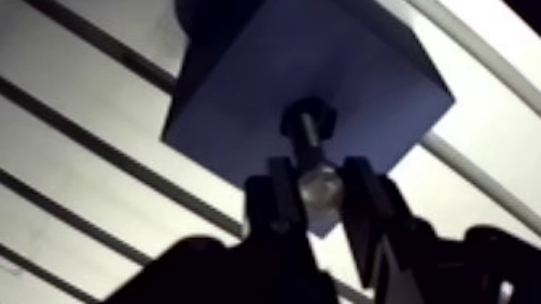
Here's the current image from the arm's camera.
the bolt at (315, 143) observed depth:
8 inches
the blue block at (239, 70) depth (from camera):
8 inches
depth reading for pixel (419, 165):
12 inches
